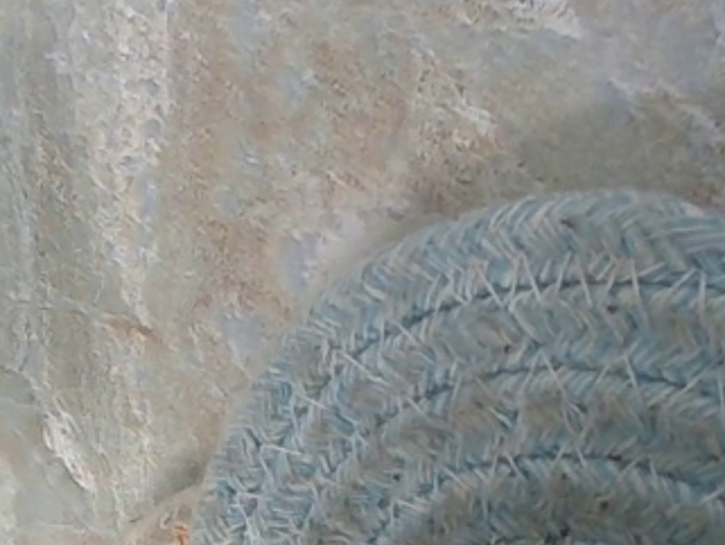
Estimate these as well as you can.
Distance of the surface at (317, 435) from the lens?
A: 47.0 cm
B: 21.8 cm
C: 10.1 cm
C
Distance of the surface at (556, 80) from the lens?
A: 19.7 cm
B: 9.6 cm
C: 4.7 cm
B
Distance of the surface at (236, 89) from the lens?
A: 5.9 cm
B: 11.9 cm
B
Distance of the surface at (608, 231) from the lens?
A: 8.4 cm
B: 23.9 cm
C: 14.2 cm
D: 40.3 cm
A
Distance of the surface at (163, 286) from the lens?
A: 5.4 cm
B: 12.8 cm
C: 3.5 cm
D: 8.3 cm
B
Distance of the surface at (95, 82) from the lens?
A: 13.4 cm
B: 7.5 cm
A
Distance of the surface at (95, 349) from the lens?
A: 6.8 cm
B: 13.7 cm
B
